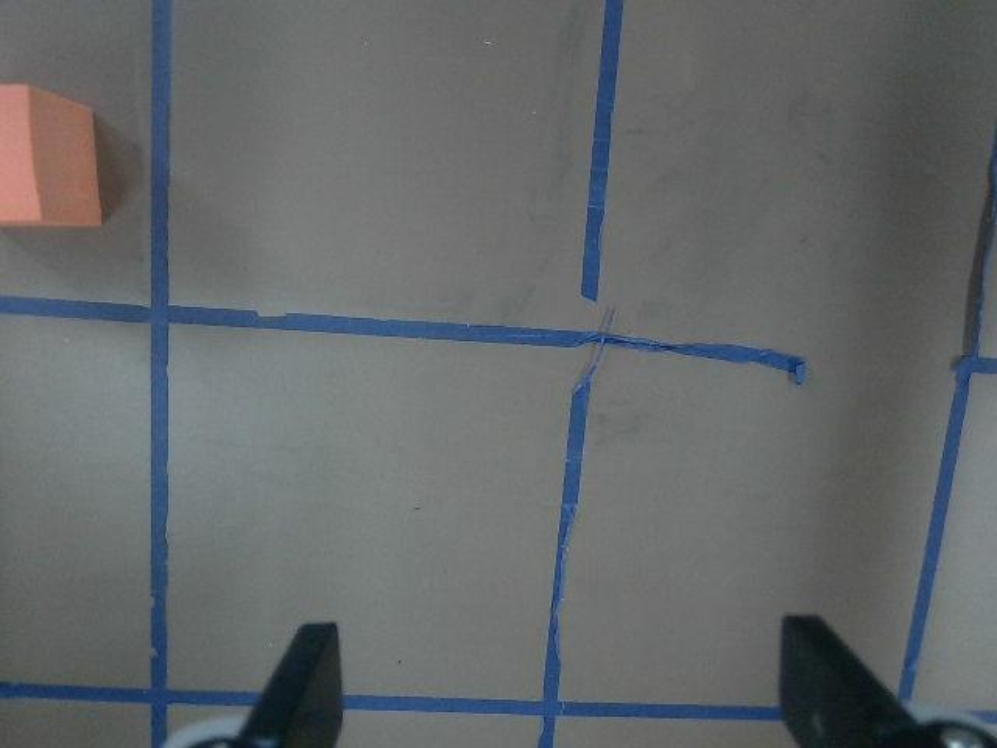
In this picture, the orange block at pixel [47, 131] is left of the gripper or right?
Left

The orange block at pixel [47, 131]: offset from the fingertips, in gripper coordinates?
236 mm left, then 157 mm up, then 207 mm forward

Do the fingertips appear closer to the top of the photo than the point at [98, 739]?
Yes

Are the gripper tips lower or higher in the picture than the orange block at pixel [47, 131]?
Lower

